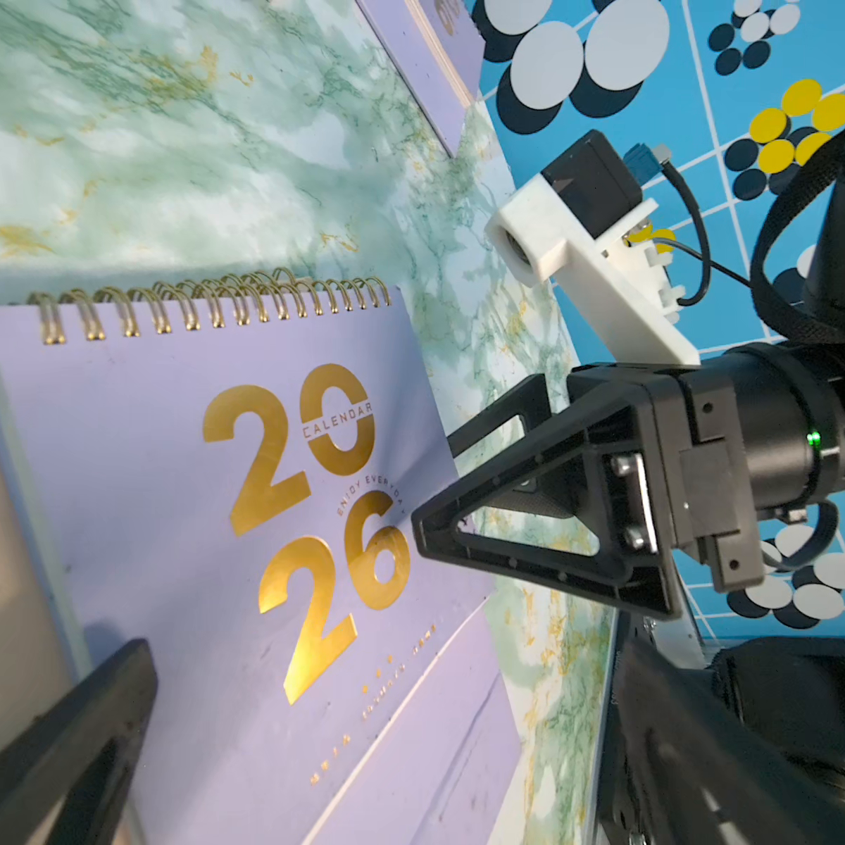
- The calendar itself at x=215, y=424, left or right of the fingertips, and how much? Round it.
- Left by 4 cm.
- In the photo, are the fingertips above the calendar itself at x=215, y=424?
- No.
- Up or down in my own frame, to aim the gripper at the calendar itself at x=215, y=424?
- Up.
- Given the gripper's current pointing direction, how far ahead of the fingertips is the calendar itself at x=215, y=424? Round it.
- 5 cm.
